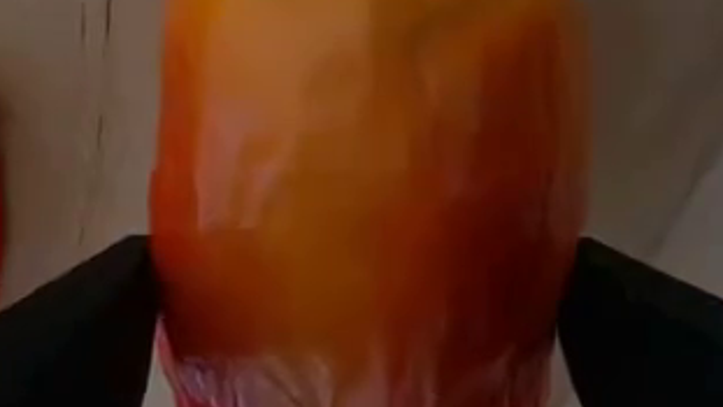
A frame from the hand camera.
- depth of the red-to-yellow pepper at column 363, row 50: 0.076 meters
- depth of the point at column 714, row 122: 0.127 meters
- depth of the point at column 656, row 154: 0.131 meters
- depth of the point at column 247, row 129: 0.081 meters
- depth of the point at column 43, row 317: 0.077 meters
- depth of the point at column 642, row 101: 0.126 meters
